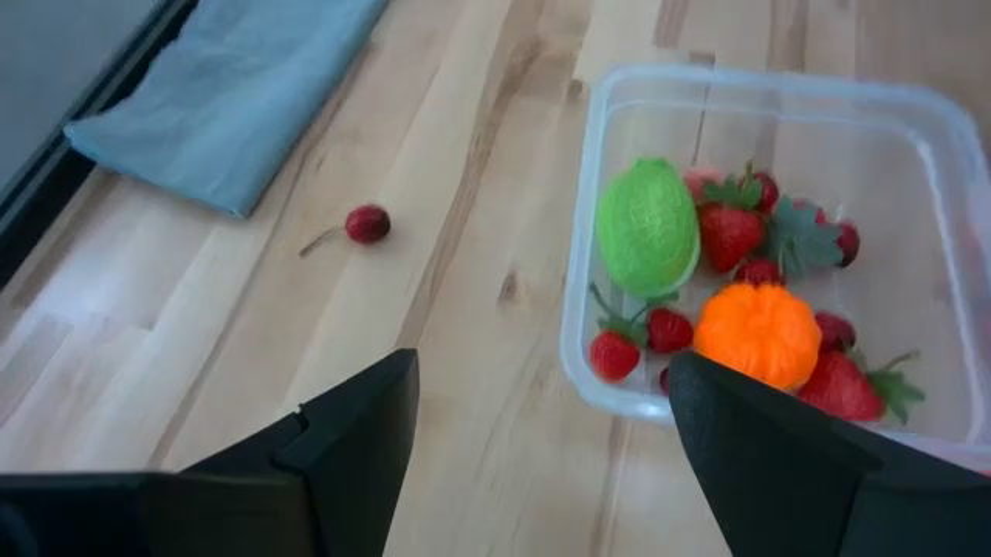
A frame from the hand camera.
gripper-frame in-plane fingertip move to the green ball seen at 648,228: right: 57 mm, up: 2 mm
Euclidean distance to the orange ball seen at 756,334 from fingertips: 147 mm
the green ball seen at 648,228 offset from fingertips along pointing direction: 128 mm
